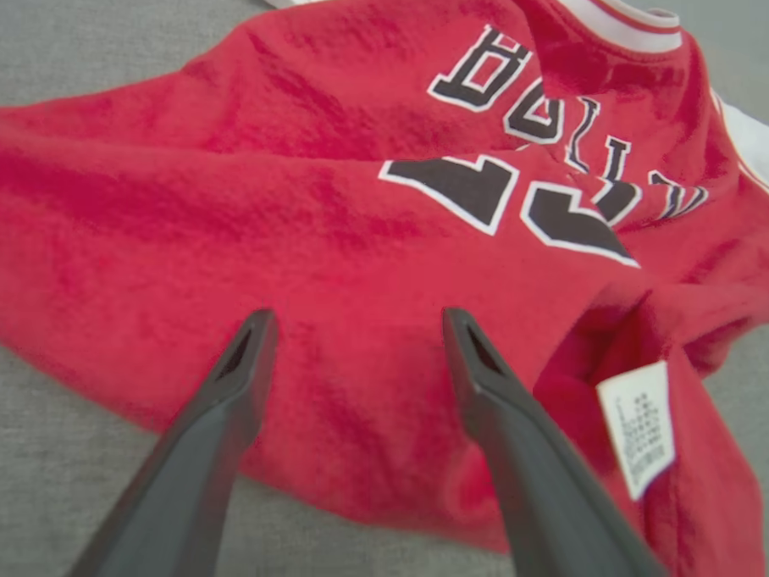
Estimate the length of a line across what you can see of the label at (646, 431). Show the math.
Real span: about 2.8 cm
Edge pixels: (630, 371), (658, 475)
Span in pixels = sqrt((658 - 630)^2 + (475 - 371)^2) = 108 px
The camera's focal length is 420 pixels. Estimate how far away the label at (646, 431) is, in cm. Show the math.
Depth = focal length * real span / span in pixels = 420 * 2.8 / 108 = 10.9 cm
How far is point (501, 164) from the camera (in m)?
0.149
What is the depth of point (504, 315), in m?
0.118
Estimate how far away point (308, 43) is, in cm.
15.7
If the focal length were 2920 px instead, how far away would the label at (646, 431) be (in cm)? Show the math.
Depth = focal length * real span / span in pixels = 2920 * 2.8 / 108 = 75.7 cm
